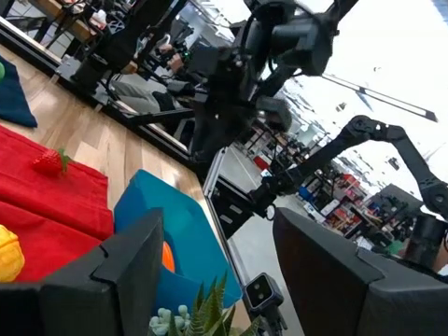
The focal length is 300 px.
* **the strawberry_width:** 3.8 cm
